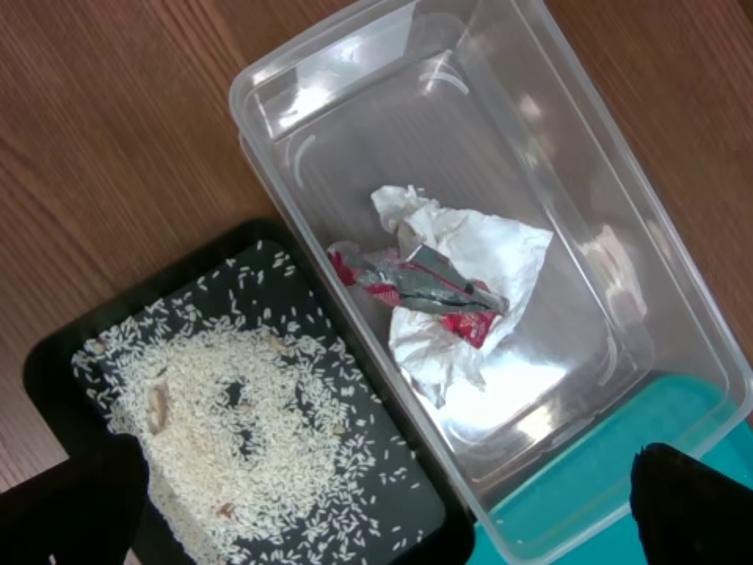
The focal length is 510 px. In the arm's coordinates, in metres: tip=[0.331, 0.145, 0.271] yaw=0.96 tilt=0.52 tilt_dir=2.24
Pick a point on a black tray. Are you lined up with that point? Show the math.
Black tray: at (71, 413)
Going straight down, the gripper lands at: (327, 345)
Offset right in the image ≈ -0.170 m
Offset up in the image ≈ -0.045 m
Image right, in the arm's axes = (cos(yaw), sin(yaw)) = (cos(0.96), sin(0.96)) = (0.574, 0.819)
Image up, in the arm's axes = (-sin(yaw), cos(yaw)) = (-0.819, 0.574)
Move = offset right × image right + offset up × image up = -0.170 × (0.574, 0.819) + (-0.045) × (-0.819, 0.574) = (-0.061, -0.165) m
Goal = tip + move = (0.331, 0.145) + (-0.061, -0.165) = (0.270, -0.020) m
Length of the move = √((-0.061)² + (-0.165)²) = 0.176 m
Lined up (within 0.02 m)? 0.176 ≥ 0.02, so no
